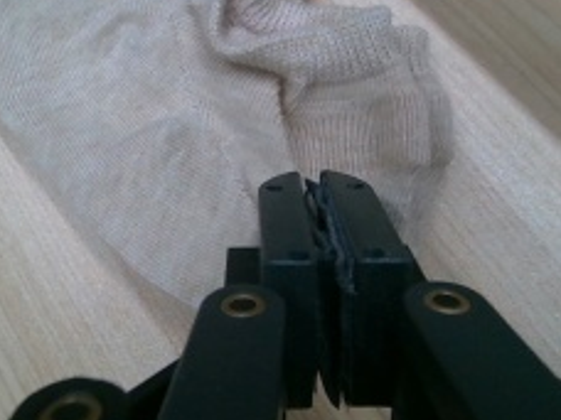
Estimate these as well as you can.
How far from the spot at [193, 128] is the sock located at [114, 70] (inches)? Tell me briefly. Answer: Approximately 1.3 inches.
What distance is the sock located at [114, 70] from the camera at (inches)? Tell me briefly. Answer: 5.2 inches from the camera.
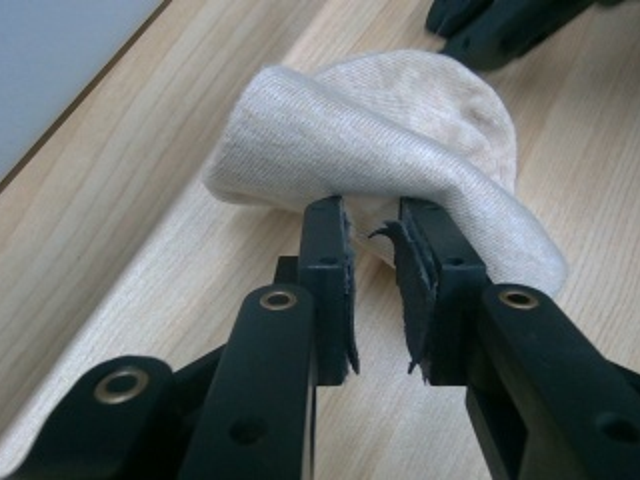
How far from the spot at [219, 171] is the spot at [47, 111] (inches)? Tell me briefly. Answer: Approximately 2.8 inches.
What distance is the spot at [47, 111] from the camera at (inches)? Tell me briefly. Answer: 5.1 inches from the camera.
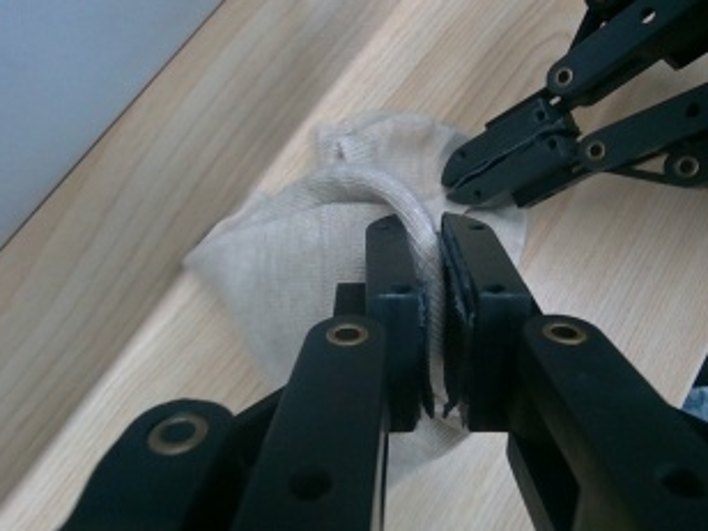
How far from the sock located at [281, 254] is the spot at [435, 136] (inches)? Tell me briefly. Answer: Approximately 2.8 inches.
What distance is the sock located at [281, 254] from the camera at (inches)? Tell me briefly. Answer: 4.9 inches from the camera.
